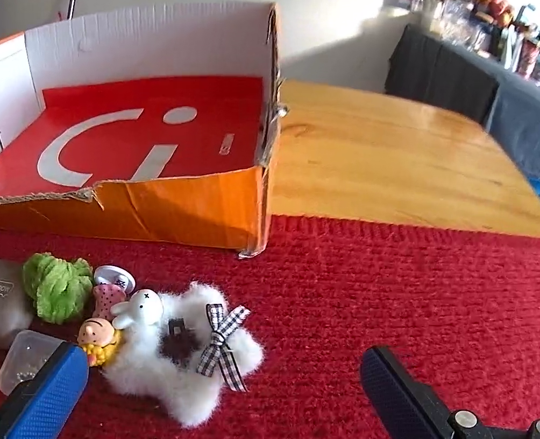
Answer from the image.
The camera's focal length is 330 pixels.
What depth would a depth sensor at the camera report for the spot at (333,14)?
1.041 meters.

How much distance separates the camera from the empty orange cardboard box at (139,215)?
0.140 meters.

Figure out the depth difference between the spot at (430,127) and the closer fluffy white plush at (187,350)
0.209 meters.

